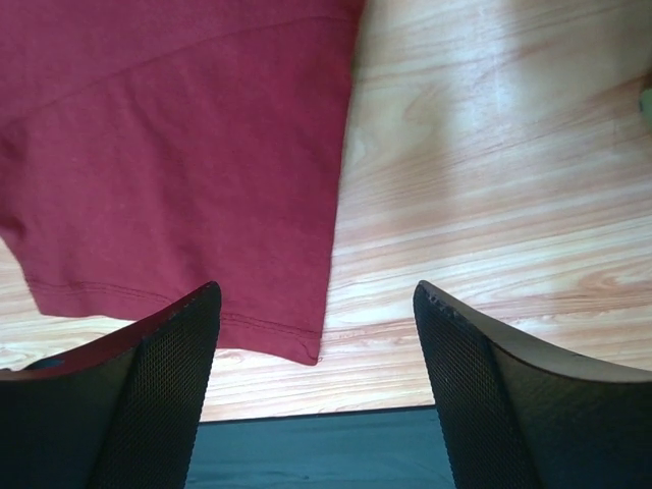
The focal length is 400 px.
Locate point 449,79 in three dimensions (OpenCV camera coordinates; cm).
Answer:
(5.1, -6.5, 15.7)

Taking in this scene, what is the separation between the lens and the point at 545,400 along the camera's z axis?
0.065 m

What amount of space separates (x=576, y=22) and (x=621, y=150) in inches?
2.15

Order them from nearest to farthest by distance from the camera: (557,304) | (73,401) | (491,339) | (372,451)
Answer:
(73,401) < (491,339) < (557,304) < (372,451)

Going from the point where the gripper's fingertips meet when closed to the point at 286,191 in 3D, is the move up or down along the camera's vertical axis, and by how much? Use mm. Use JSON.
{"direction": "up", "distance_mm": 45}

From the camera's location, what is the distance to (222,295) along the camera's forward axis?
22.3 cm

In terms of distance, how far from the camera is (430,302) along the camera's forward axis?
5.25 inches

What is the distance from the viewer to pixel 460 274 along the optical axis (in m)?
0.197

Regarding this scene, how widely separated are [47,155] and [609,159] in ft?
0.859

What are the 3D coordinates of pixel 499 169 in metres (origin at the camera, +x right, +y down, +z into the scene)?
(0.077, -0.032, 0.170)

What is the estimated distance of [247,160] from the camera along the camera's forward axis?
18.5cm

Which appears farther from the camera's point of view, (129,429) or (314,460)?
(314,460)

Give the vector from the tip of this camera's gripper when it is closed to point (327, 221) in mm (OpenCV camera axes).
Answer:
(4, -31, 45)

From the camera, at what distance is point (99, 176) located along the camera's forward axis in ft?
0.658

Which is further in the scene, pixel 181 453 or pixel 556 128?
pixel 556 128

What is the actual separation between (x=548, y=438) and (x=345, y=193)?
0.448 ft

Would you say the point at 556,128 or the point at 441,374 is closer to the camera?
the point at 441,374

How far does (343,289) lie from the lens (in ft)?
0.698

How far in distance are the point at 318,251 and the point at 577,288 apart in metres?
0.128

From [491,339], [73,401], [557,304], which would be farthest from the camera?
[557,304]

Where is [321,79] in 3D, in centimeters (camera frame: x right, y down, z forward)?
(0.0, -6.7, 16.3)

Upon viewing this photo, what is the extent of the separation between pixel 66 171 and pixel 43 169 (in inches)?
0.53

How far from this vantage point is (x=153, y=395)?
0.090 metres

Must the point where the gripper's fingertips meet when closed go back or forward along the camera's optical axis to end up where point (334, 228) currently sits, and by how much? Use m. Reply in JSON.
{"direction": "forward", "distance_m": 0.047}

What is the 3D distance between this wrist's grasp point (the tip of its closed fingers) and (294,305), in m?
0.074

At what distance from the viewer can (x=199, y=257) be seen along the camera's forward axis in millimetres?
213

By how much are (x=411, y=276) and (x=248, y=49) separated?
130 mm
